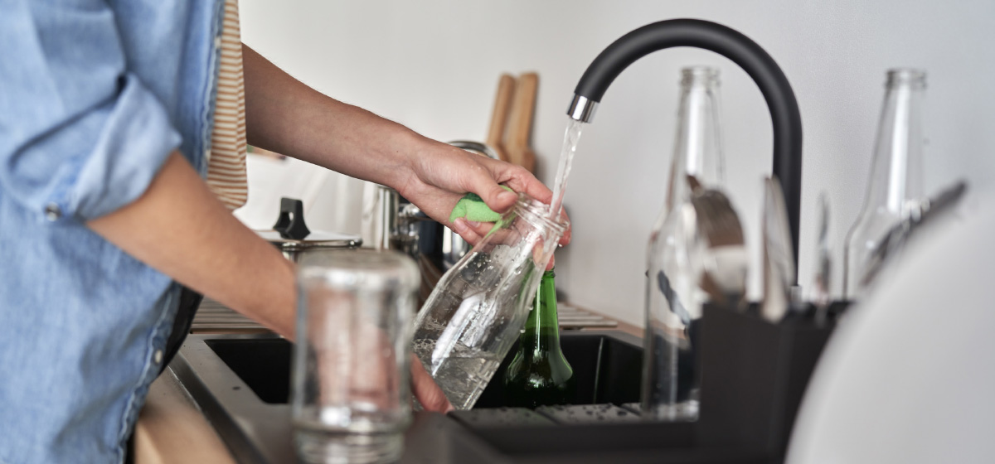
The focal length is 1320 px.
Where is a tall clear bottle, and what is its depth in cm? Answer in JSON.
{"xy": [681, 254], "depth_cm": 99.4}
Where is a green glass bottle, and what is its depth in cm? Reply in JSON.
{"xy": [541, 357], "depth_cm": 128.2}
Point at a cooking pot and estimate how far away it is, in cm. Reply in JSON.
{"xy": [302, 234], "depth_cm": 180.8}
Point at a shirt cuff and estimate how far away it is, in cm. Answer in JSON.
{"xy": [118, 157], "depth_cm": 93.9}
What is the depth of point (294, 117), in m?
1.345
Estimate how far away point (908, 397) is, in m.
0.815
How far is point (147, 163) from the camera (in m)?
0.943
